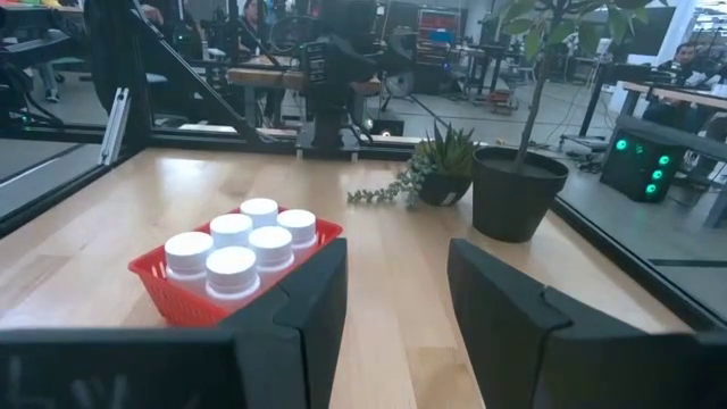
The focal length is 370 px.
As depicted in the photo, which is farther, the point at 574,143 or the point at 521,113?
the point at 521,113

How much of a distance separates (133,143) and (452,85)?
373.9cm

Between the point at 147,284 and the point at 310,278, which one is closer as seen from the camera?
the point at 310,278

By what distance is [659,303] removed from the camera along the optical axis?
392 mm

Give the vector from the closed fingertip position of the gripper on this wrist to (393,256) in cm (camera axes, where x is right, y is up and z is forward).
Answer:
(2.3, -4.0, 32.3)

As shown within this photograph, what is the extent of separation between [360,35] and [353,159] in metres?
0.24

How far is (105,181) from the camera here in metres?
0.55

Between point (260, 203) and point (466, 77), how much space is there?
159.14 inches

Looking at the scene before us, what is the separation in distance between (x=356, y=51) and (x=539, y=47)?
0.25m

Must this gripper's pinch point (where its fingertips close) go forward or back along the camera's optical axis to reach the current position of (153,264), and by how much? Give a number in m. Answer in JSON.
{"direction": "forward", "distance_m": 0.183}

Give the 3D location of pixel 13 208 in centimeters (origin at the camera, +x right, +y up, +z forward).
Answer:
(-43.1, -0.3, 44.7)

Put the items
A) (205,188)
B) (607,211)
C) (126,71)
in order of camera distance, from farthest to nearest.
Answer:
(607,211)
(126,71)
(205,188)

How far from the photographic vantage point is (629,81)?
2.94 meters

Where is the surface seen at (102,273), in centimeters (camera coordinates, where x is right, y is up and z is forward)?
(-25.7, -6.6, 35.7)

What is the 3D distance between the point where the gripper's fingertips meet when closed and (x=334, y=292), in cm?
3.0

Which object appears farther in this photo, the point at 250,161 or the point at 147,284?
the point at 250,161

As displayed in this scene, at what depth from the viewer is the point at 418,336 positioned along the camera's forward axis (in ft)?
1.05

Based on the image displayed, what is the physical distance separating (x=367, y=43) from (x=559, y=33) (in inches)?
11.11

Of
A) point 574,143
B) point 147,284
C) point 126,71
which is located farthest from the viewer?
point 574,143

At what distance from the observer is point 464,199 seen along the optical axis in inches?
23.57

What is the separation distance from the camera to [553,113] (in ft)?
12.40

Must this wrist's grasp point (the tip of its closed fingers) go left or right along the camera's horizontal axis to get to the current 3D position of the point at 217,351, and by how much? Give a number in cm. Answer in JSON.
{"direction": "left", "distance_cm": 2.5}

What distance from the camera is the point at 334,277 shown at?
8.4 cm

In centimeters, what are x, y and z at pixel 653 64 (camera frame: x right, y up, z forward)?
(224.9, 110.2, 283.4)

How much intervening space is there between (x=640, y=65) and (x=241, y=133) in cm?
343.5

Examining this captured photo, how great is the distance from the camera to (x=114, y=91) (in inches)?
26.15

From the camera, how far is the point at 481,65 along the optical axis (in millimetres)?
3955
